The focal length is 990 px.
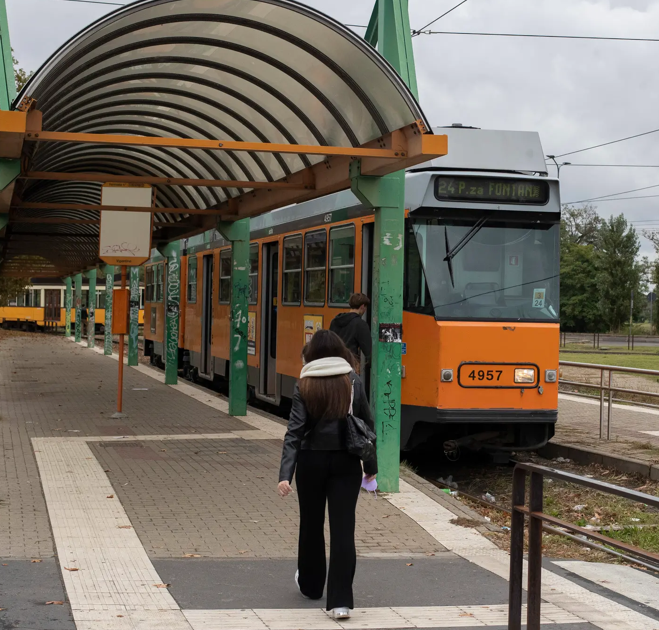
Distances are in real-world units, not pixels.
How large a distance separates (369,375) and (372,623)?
18.8 feet

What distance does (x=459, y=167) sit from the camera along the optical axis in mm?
10412

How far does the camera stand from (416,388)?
1021 cm

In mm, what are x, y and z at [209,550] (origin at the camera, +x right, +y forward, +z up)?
(-796, 6546, -1557)

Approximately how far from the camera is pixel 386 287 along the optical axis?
29.0 ft

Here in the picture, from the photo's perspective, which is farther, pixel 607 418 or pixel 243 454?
pixel 607 418

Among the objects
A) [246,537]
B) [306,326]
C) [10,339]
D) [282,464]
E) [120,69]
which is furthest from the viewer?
[10,339]

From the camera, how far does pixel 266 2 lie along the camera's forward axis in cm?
819

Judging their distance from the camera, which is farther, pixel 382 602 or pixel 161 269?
pixel 161 269

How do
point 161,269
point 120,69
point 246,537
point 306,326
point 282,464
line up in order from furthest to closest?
point 161,269, point 306,326, point 120,69, point 246,537, point 282,464

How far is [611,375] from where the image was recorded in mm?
13149

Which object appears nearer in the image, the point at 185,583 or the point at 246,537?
the point at 185,583

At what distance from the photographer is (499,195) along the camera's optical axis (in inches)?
411

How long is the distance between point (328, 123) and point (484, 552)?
4752mm

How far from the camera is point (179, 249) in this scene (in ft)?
67.8

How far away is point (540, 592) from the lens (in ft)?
14.7

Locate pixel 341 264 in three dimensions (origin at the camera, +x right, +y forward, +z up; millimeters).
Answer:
(141, 11858, 603)

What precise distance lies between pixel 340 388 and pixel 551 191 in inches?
240

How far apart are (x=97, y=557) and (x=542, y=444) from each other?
586cm

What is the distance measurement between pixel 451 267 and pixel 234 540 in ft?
14.5

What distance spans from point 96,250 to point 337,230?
53.9 feet

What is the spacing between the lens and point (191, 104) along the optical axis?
11.6 meters

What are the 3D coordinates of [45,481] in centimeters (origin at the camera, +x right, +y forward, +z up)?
(-247, 860, -145)
